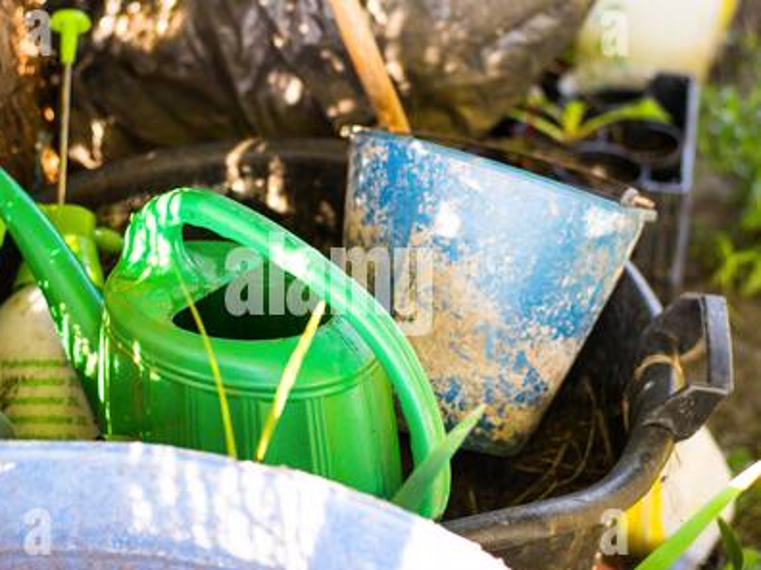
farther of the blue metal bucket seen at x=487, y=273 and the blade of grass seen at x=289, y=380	blue metal bucket
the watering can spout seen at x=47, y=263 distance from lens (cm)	152
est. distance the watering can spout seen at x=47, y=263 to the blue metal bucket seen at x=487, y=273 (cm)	39
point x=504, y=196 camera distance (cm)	158
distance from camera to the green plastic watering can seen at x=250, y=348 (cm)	140
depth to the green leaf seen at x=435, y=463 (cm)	137
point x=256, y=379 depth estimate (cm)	139
